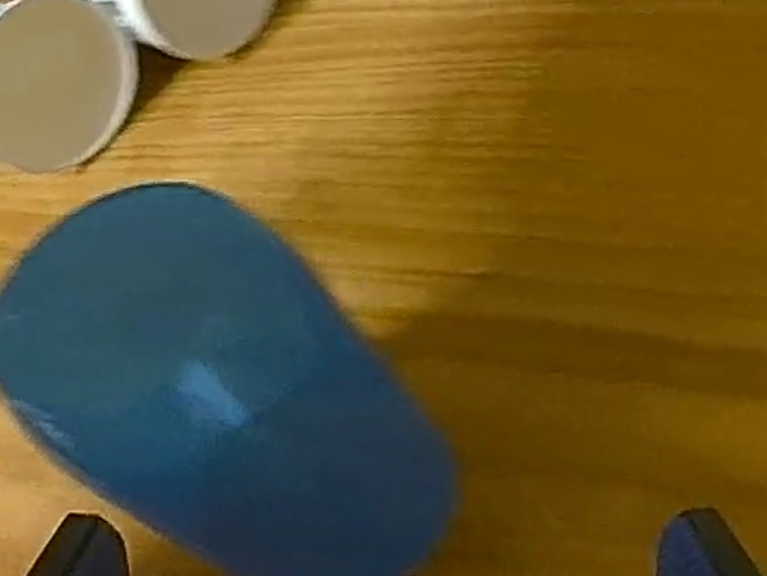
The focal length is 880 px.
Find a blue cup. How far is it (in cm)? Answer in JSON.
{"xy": [166, 344], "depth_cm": 13.7}
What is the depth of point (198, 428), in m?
0.14
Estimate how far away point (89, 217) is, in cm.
15.6
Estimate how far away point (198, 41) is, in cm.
32.3
